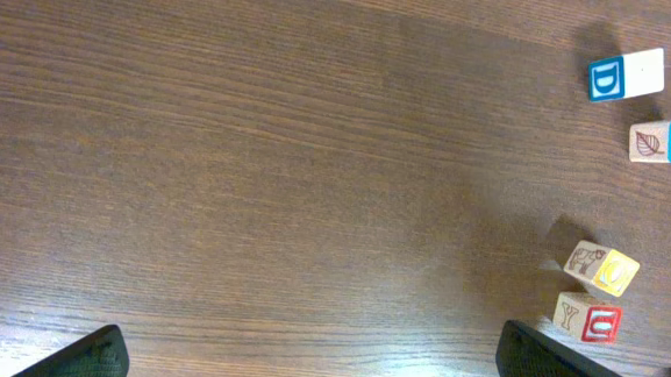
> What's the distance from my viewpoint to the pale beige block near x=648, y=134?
Approximately 29.0 cm.
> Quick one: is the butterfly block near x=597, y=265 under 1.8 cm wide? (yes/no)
No
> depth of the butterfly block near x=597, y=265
Its depth is about 29.1 cm.
